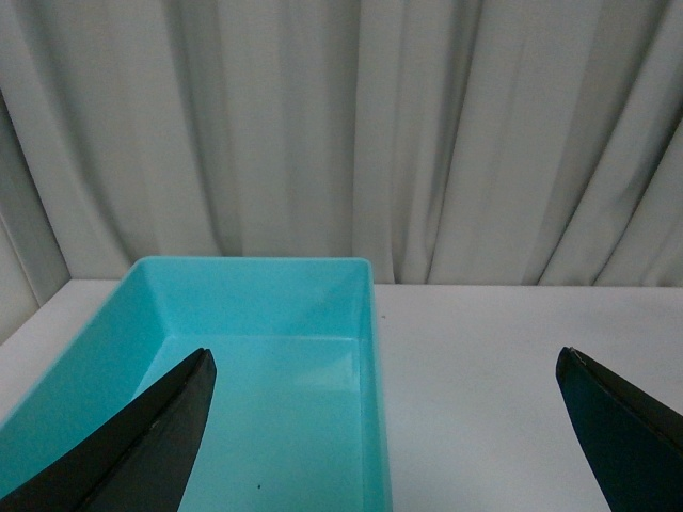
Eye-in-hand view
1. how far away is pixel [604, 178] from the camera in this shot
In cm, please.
About 48.6 cm.
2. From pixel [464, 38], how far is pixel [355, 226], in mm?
About 232 mm.
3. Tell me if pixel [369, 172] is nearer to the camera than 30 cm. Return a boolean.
False
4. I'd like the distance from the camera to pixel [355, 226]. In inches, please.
About 20.6 in.
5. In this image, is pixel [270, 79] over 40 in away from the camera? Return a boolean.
False
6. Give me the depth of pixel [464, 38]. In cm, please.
About 42.7 cm.
